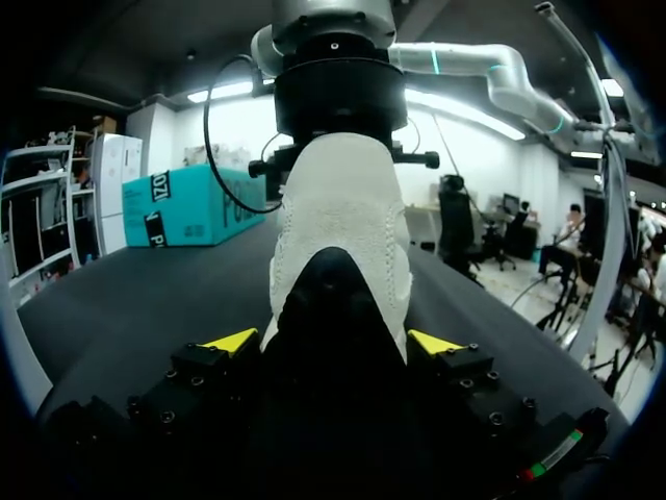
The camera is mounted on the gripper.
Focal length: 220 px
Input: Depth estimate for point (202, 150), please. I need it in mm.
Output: 2796
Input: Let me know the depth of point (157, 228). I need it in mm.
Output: 353
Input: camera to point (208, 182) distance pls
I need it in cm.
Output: 34.0
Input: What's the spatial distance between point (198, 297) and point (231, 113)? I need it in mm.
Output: 3699
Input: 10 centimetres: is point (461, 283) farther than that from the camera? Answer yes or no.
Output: Yes
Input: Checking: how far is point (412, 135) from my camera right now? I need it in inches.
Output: 114.4
